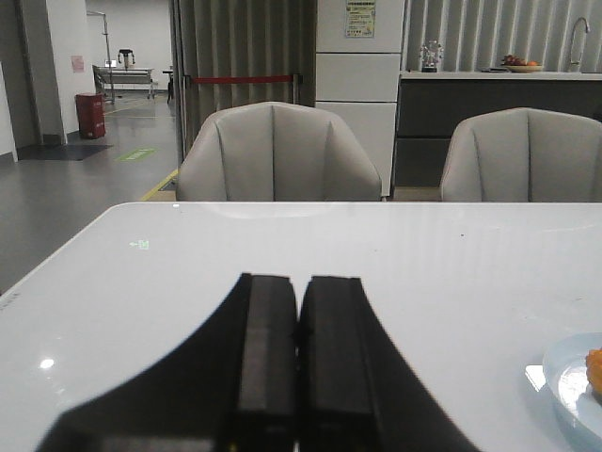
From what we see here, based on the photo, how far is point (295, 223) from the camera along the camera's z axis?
2.624ft

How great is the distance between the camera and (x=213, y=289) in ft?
1.86

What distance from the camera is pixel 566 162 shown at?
1.08 metres

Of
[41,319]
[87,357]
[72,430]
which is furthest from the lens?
[41,319]

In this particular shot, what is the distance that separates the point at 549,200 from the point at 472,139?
231 millimetres

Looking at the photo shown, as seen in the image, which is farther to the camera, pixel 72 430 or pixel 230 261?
pixel 230 261

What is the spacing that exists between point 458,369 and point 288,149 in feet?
2.76

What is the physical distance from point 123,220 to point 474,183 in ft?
2.49

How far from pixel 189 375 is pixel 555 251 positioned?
28.92 inches

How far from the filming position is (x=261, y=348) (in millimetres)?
86

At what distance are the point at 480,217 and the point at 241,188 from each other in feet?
1.90

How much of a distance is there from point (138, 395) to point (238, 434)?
16 millimetres

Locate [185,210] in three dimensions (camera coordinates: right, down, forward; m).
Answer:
(-0.218, 0.010, 0.867)

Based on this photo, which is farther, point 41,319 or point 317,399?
point 41,319

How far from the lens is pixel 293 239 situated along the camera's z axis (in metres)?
0.73

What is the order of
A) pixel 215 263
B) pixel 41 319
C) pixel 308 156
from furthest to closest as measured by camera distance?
pixel 308 156 > pixel 215 263 > pixel 41 319

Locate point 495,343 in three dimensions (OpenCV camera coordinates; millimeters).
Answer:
(193, 138, 465)

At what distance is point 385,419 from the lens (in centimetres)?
6.9

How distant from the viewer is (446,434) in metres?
0.07

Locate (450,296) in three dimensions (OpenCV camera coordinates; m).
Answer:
(0.179, 0.110, 0.559)

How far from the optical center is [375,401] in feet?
0.24

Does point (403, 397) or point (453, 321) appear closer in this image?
point (403, 397)

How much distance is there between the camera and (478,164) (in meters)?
1.08
